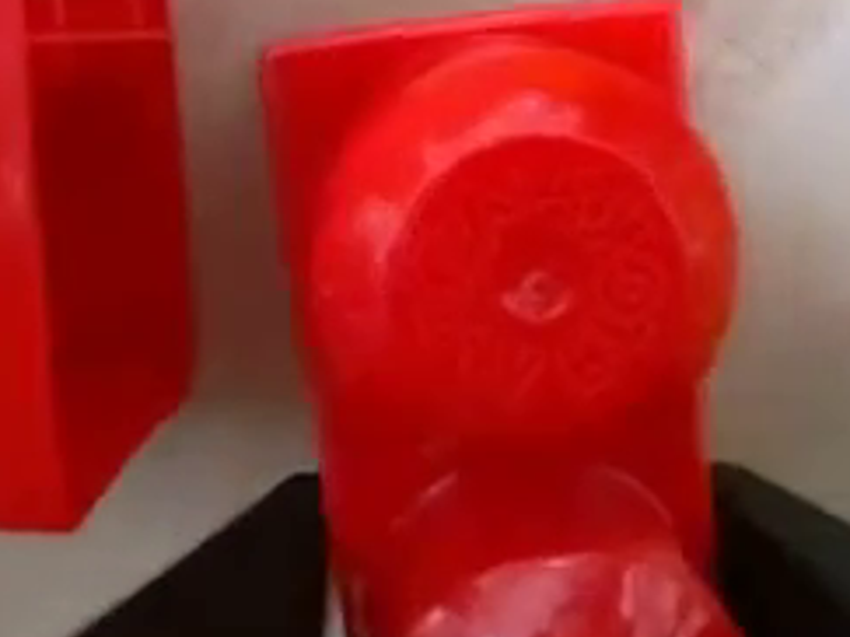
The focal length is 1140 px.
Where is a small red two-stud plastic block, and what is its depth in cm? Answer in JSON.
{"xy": [508, 218], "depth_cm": 6.3}
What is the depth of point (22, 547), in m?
0.107
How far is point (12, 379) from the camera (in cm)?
6.9
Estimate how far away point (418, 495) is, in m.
0.079
